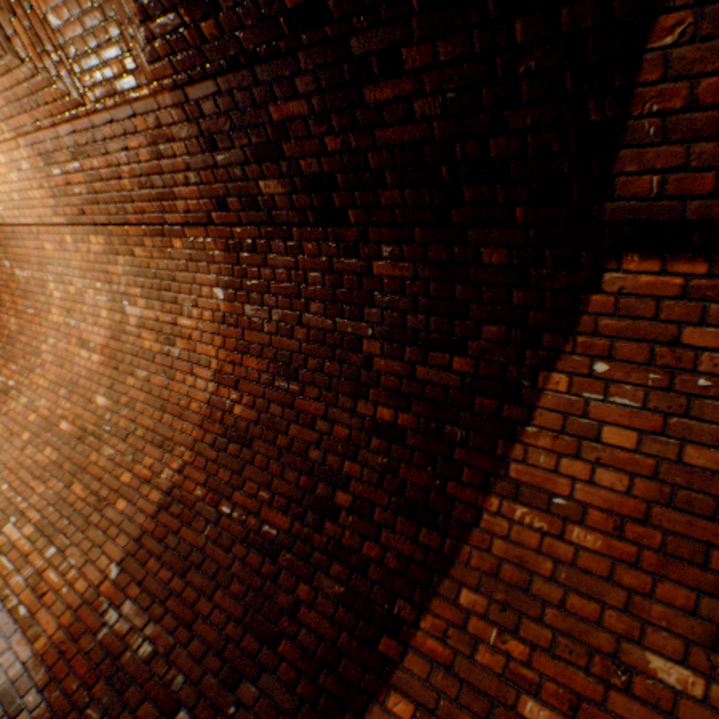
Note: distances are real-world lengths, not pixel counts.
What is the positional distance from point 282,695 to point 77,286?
4853 mm

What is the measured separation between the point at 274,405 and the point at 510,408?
5.76ft

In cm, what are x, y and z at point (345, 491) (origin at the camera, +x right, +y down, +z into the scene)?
(-7, 79, 305)

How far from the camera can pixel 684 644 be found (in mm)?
1885

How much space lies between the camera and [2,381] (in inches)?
265

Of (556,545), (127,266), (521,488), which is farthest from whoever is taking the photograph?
(127,266)

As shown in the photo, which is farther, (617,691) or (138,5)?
(138,5)

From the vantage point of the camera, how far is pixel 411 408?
9.34ft

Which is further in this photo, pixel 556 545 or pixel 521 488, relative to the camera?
pixel 521 488

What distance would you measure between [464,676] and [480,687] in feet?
0.27

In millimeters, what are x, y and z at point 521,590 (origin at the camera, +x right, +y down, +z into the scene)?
(747, 1056, 2295)

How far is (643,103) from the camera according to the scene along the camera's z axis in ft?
5.17

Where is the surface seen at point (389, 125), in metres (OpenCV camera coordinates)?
(0.13, -1.01, 2.22)

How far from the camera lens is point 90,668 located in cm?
318

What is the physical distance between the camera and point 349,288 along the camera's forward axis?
306 cm

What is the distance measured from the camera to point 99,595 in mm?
3610

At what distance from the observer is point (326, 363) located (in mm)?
3288

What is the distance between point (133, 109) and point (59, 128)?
1.19m

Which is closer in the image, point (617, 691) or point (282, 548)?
point (617, 691)

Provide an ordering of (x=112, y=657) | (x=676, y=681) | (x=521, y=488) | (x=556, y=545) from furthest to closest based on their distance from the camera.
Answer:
(x=112, y=657) > (x=521, y=488) > (x=556, y=545) > (x=676, y=681)

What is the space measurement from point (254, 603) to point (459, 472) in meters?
1.49

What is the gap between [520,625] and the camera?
7.38 feet

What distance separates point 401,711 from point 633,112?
8.60 ft
